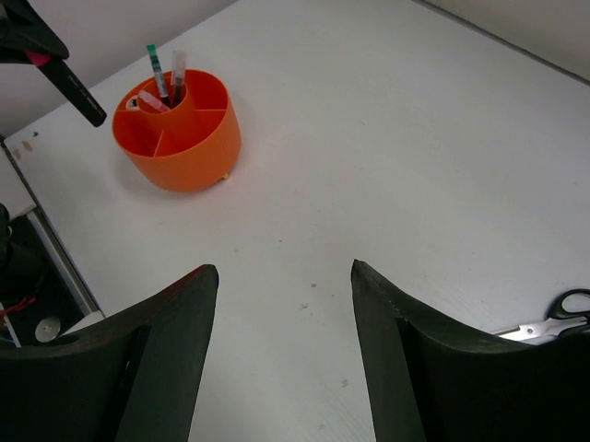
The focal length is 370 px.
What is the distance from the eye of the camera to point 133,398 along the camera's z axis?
2.88 inches

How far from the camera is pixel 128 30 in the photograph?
640mm

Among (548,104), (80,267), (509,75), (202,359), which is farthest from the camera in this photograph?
(509,75)

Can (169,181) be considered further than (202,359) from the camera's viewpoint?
Yes

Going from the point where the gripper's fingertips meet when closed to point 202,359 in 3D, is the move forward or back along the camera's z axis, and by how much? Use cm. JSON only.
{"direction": "back", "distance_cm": 2.5}

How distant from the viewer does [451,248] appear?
16.55 inches

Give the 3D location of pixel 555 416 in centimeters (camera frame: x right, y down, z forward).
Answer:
(2.6, 2.0, 3.7)

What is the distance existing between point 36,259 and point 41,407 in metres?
0.48

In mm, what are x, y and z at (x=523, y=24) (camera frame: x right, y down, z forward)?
(346, -305, 551)

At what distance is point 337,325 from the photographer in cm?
39.3

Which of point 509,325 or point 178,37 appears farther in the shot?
point 178,37

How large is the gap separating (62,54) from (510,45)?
61.5 centimetres

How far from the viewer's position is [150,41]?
677mm

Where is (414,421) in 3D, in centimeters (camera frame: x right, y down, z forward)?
(2.3, 3.9, 7.1)

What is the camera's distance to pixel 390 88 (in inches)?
21.59

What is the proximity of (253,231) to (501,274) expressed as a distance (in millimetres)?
289

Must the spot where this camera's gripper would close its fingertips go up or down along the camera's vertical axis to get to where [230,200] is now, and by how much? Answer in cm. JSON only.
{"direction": "up", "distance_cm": 5.0}

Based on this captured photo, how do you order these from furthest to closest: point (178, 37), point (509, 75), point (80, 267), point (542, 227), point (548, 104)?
1. point (178, 37)
2. point (509, 75)
3. point (548, 104)
4. point (80, 267)
5. point (542, 227)

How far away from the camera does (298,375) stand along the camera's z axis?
0.37 m

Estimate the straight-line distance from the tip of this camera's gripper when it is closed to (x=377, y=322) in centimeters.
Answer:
5.6

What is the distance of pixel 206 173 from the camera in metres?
0.45

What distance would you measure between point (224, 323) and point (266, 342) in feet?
0.17

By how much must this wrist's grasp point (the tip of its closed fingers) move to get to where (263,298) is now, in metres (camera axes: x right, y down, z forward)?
(-0.033, 0.067, 0.266)

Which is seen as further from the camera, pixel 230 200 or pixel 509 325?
pixel 230 200

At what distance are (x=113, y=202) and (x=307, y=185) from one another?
269 mm

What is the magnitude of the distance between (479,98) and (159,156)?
0.45 metres

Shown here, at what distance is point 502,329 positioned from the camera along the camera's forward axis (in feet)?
1.23
